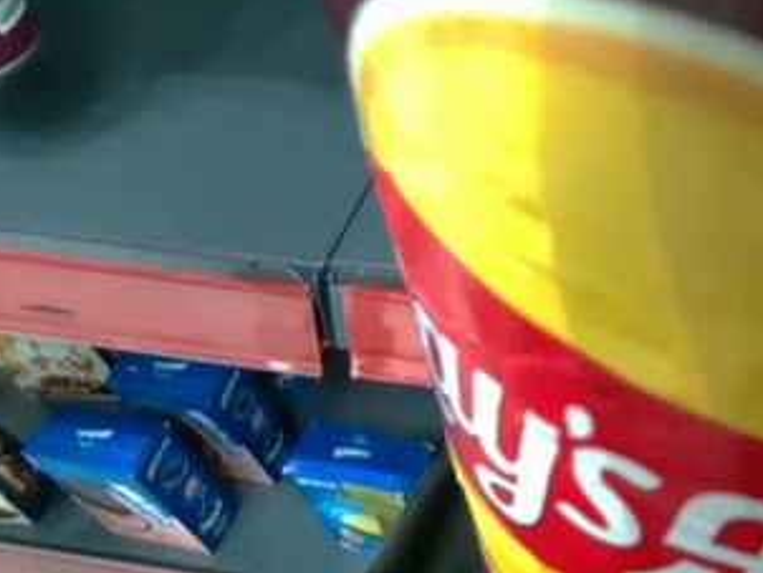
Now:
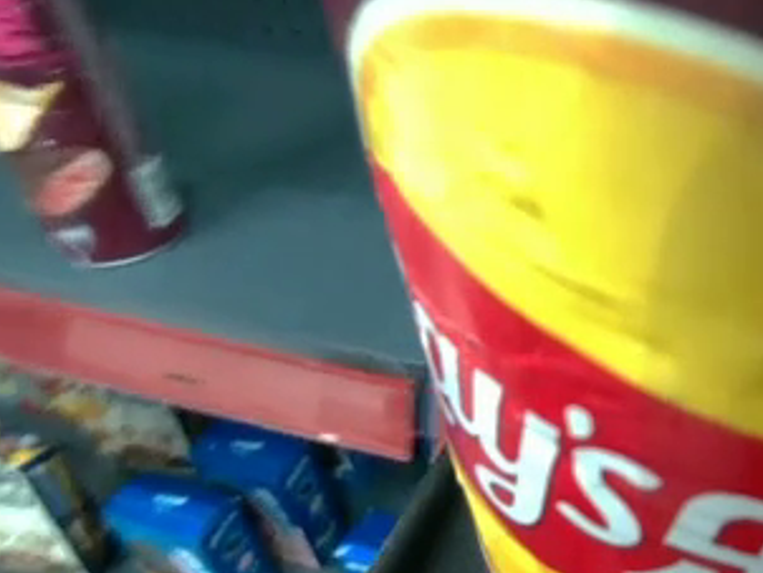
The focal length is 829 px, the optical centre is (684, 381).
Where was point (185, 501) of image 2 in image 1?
[111, 433]
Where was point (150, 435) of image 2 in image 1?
[65, 364]
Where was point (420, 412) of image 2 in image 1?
[323, 321]
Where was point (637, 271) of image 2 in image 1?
moved
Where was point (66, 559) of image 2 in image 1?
out of view
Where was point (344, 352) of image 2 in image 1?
[231, 255]
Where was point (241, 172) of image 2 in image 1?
[82, 55]
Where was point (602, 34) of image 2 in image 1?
moved
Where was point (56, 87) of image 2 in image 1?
out of view
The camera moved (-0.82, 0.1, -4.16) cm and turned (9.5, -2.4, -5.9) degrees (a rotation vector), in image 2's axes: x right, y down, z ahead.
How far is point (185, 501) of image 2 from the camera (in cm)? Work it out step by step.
In image 1: (111, 433)
Lens distortion: small
Corrected for the turn = (111, 433) rotated by (-9.5, 2.4, 5.9) degrees = (142, 512)
Shift in x = 142 − 185 = -43 px
Pixels from centre = 142 − 684 = -542 px
Depth = (focal length × move right − pixels from centre × move ahead) ÷ shift = (829 × (-0.82) − (-542) × (-4.16)) ÷ (-43) = (-679.78 − 2254.72) ÷ (-43) = -2934.5 ÷ (-43) = 68.2 cm
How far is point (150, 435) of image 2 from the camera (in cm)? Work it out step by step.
In image 1: (65, 364)
Lens distortion: small
Corrected for the turn = (65, 364) rotated by (-9.5, 2.4, 5.9) degrees = (113, 440)
Shift in x = 113 − 150 = -37 px
Pixels from centre = 113 − 684 = -571 px
Depth = (focal length × move right − pixels from centre × move ahead) ÷ shift = (829 × (-0.82) − (-571) × (-4.16)) ÷ (-37) = (-679.78 − 2375.36) ÷ (-37) = -3055.14 ÷ (-37) = 82.6 cm
